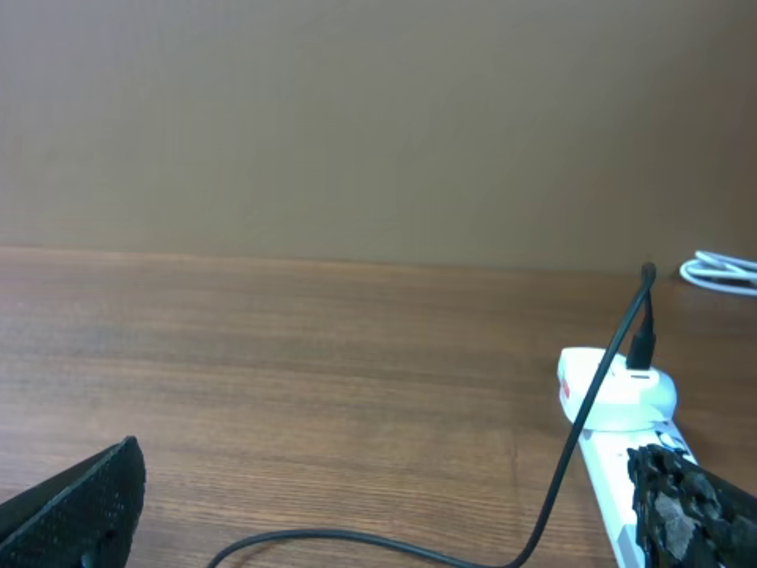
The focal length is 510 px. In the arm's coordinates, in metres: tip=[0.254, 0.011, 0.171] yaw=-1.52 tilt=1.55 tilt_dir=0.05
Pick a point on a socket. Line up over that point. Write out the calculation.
Socket: at (617, 396)
Going straight down, the gripper lands: below the picture
Gap right in the picture ≈ 0.149 m
Gap up in the picture ≈ 0.199 m
Picture right, in the arm's axes = (cos(yaw), sin(yaw)) = (cos(-1.52), sin(-1.52)) = (0.051, -0.999)
Picture up, in the arm's axes = (-sin(yaw), cos(yaw)) = (0.999, 0.051)
Move = gap right × picture right + gap up × picture up = 0.149 × (0.051, -0.999) + 0.199 × (0.999, 0.051) = (0.206, -0.139) m
Target = tip + move = (0.254, 0.011) + (0.206, -0.139) = (0.460, -0.128) m
Distance to move = √(0.206² + (-0.139)²) = 0.249 m
Lined up to begin with (within 0.02 m)? 0.249 ≥ 0.02, so no
